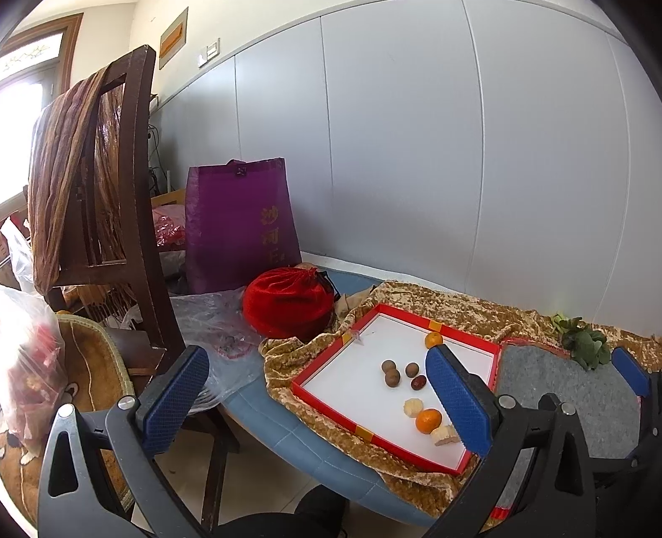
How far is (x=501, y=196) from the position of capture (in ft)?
1.48

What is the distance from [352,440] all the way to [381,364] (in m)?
0.15

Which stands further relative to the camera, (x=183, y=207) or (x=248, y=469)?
(x=183, y=207)

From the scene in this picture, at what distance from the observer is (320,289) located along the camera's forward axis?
0.49m

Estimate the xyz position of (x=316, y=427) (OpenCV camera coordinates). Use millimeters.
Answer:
(-16, 201, 283)

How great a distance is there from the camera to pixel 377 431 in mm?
286

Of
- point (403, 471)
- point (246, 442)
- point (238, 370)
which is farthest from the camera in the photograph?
point (246, 442)

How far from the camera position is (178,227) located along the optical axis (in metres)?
0.59

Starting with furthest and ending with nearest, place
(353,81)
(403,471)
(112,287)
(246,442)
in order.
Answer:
(246,442) > (353,81) > (112,287) > (403,471)

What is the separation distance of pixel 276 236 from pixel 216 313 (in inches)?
8.10

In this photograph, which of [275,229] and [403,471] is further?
[275,229]

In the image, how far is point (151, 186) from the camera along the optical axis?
3.592ft

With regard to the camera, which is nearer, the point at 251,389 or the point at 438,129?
the point at 251,389

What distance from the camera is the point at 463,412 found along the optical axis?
7.3 cm

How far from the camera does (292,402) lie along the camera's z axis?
317 millimetres

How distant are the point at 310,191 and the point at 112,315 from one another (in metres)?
0.64

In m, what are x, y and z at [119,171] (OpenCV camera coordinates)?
(-0.295, -0.139, 0.253)

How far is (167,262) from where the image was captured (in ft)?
1.96

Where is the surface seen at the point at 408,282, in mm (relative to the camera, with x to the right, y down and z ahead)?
(191, 33, 619)

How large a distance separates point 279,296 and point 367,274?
290 millimetres

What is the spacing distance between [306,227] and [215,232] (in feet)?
1.19

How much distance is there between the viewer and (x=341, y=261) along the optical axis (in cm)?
73.6

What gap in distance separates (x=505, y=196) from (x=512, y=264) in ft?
0.51
